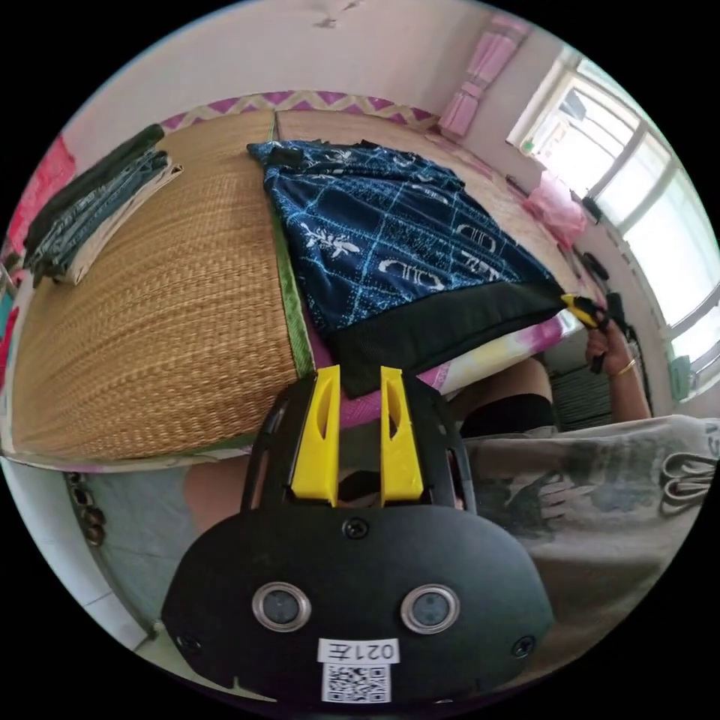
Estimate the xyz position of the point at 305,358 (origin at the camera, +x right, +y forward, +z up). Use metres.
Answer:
(-0.062, 0.217, 0.008)

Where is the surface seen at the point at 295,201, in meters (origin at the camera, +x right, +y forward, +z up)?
(-0.134, 0.324, 0.317)

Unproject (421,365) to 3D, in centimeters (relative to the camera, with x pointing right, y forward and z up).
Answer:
(7.2, 26.5, 0.0)

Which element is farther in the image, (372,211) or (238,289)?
(372,211)

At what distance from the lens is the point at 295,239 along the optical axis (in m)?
0.276

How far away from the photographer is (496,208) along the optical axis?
2.203 feet

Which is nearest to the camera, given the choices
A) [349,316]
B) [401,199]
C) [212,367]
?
[212,367]

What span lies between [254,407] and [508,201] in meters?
1.459

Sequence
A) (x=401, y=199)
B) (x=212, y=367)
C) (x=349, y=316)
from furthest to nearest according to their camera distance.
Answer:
1. (x=401, y=199)
2. (x=349, y=316)
3. (x=212, y=367)

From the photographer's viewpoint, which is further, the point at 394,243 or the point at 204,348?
the point at 394,243

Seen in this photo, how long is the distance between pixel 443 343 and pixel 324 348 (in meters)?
0.161

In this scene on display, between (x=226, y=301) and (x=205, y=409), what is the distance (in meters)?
0.131

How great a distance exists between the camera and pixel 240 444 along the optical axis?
6.79 inches

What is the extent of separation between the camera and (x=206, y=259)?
23.4 cm

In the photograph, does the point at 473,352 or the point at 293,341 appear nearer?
the point at 293,341

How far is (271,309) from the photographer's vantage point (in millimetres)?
229

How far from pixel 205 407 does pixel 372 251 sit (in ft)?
1.033

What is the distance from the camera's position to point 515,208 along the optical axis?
781 millimetres

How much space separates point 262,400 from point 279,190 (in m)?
0.411

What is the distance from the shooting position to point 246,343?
0.208 meters

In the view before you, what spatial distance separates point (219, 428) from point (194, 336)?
0.111m

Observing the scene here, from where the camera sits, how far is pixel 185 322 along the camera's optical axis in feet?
0.639

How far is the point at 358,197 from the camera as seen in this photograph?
0.358 meters
